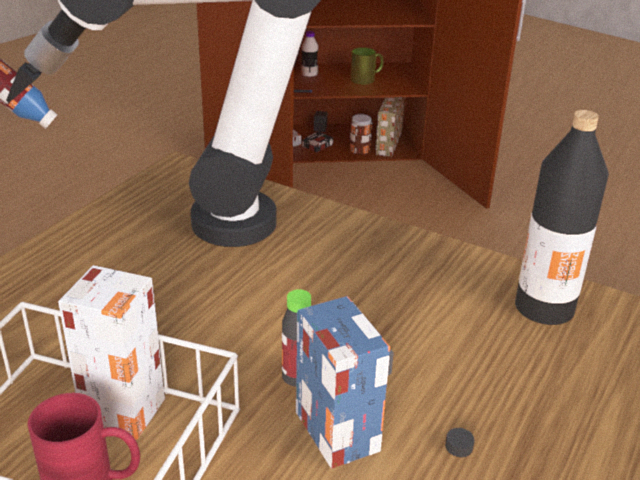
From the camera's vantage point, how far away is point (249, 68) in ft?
3.932

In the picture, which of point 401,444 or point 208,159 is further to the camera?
point 208,159

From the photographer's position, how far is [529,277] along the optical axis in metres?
1.175

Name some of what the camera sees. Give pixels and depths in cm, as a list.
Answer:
- box [341, 380]: 88.7 cm
- bottle [562, 224]: 110.3 cm

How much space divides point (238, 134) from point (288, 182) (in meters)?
1.399

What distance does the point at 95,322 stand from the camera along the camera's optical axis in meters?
0.903

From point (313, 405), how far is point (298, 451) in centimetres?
6.2

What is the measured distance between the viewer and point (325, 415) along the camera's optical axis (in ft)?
3.073

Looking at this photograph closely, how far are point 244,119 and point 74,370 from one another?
471 mm

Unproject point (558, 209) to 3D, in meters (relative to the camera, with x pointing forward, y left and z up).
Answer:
(1.095, -0.317, 0.041)

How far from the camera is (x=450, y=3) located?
8.512 feet

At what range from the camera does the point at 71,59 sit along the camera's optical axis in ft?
12.140

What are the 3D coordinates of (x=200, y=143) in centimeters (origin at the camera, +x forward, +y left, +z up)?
(303.2, 44.0, 35.5)

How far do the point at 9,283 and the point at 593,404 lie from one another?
0.855m

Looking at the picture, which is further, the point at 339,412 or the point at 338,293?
the point at 338,293

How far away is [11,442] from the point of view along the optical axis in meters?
0.982

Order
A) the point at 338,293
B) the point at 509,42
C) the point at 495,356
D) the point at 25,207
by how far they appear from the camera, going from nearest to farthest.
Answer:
the point at 495,356 < the point at 338,293 < the point at 509,42 < the point at 25,207

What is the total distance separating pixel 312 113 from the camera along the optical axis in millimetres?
3155
